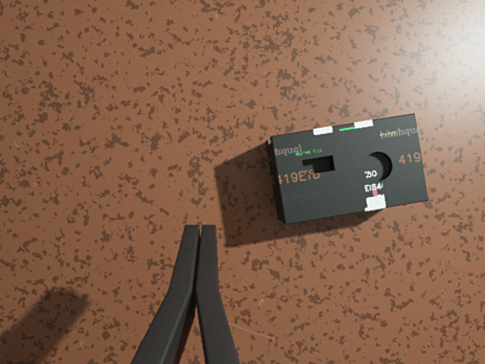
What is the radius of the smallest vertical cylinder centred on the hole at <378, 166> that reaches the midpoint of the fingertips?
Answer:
Approx. 0.088 metres
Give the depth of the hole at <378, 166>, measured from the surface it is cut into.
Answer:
Approx. 0.004 metres
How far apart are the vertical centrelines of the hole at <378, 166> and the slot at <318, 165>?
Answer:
Approx. 0.029 metres
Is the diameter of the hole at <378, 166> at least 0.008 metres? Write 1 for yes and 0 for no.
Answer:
1
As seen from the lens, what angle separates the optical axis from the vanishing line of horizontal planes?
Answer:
Approx. 88°
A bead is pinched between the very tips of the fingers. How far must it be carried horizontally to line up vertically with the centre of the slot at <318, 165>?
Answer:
Approx. 0.062 metres
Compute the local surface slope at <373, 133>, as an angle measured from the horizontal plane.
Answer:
Approx. 0°
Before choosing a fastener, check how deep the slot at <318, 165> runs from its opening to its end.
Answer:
Approx. 0.008 metres
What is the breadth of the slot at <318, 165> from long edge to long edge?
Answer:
Approx. 0.008 metres
